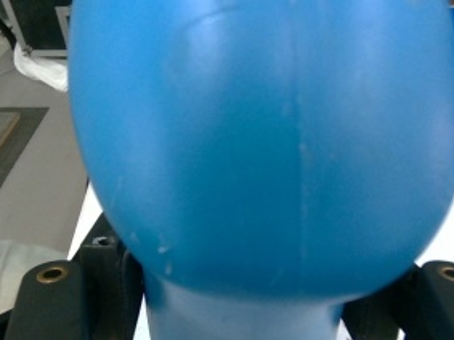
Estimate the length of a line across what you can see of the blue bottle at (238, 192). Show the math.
Physical span ≈ 5.3 cm
Edges: (97, 192), (453, 192)
Span in the image = 453 - 97 = 356 px
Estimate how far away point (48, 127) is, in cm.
159.3
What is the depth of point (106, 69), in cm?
4.7
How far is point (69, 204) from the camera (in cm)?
125.1
